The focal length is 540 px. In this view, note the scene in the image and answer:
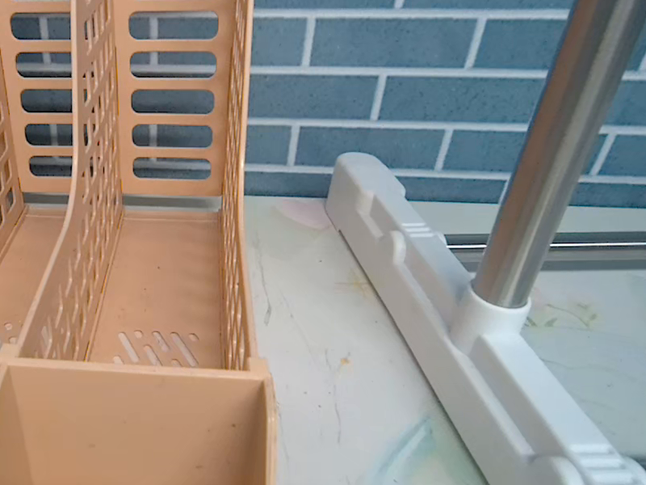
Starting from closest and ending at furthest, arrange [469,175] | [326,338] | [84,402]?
[84,402], [326,338], [469,175]

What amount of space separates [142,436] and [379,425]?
0.150 meters

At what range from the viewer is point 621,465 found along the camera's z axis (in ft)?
0.817

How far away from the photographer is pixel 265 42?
1.363 ft

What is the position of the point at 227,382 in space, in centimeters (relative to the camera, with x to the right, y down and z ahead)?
(-2.9, 4.0, 16.3)

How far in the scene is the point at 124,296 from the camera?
327 mm

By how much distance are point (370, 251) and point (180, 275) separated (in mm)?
127

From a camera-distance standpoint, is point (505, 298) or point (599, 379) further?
point (599, 379)

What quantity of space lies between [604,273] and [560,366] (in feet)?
0.371

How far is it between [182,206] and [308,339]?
6.38 inches

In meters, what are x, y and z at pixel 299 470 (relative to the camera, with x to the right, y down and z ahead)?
(-0.013, 0.097, 0.257)

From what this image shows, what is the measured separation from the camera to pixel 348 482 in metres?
0.260

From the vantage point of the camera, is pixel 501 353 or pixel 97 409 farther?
pixel 501 353

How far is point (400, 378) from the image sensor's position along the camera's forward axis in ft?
1.058

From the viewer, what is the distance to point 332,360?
32.4cm

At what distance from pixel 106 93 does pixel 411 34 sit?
0.810 ft

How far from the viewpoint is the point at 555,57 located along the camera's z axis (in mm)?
249

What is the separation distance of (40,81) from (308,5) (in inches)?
7.88

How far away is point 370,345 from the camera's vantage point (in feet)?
1.112

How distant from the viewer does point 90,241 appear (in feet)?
0.891

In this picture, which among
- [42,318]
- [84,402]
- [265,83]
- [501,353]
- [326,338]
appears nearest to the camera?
[84,402]

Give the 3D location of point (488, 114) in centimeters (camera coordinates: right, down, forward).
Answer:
(12.0, -9.5, 50.3)

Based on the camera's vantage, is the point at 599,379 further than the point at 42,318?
Yes
